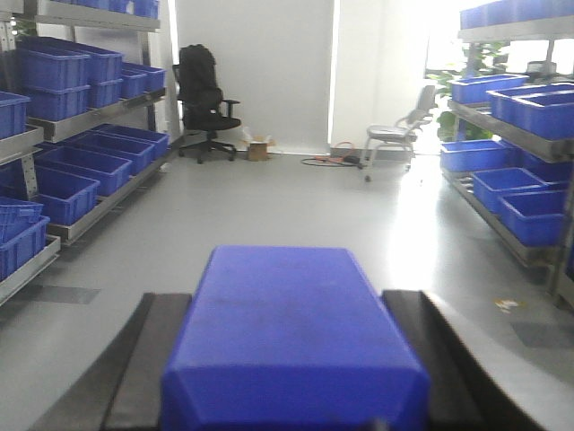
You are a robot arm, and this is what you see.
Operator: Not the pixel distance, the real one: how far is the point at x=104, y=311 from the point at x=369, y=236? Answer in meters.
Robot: roughly 1.521 meters
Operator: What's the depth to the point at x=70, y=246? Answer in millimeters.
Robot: I'd say 2465 millimeters.
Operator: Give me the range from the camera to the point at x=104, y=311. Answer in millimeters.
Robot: Roughly 1887 millimeters from the viewpoint.
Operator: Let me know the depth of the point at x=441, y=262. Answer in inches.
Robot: Approximately 93.9 inches.
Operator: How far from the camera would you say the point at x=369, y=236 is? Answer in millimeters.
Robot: I'd estimate 2695 millimeters.
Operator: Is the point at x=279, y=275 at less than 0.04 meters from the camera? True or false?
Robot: false
